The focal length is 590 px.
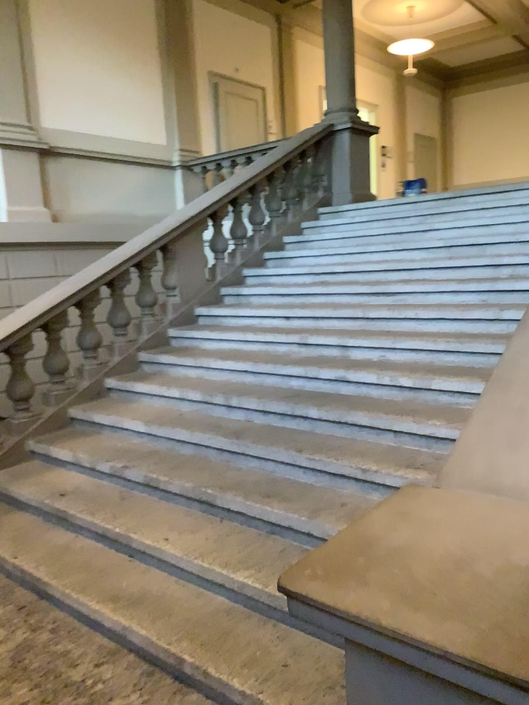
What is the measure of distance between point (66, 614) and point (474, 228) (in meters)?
3.91

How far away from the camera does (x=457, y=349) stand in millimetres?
3377

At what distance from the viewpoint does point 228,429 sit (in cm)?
349

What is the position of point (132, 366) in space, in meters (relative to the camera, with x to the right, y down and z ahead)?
(-1.05, 0.17, 4.70)

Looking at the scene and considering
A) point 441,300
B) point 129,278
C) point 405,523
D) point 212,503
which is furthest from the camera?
point 129,278

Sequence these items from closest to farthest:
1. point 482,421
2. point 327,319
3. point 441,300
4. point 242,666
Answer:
point 482,421, point 242,666, point 441,300, point 327,319

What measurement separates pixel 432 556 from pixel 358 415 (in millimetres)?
2032

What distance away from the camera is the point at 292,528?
2.60m

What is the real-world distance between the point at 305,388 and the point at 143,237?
2.16 m

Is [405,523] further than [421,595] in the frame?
Yes

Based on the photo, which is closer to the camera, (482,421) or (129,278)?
(482,421)

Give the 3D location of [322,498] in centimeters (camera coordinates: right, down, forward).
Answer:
(27, 71, 272)

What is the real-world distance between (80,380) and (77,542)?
5.19 ft

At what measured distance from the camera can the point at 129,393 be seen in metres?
4.28

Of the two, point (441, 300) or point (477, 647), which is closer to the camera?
point (477, 647)

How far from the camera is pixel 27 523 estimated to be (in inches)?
131

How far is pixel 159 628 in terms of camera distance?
2346mm

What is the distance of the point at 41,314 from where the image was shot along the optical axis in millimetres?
4156

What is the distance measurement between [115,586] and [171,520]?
1.34ft

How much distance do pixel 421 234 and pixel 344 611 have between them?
437 cm

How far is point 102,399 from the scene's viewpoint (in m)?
4.33

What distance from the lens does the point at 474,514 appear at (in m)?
1.33

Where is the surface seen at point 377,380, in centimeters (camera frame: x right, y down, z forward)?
(66, 20, 340)
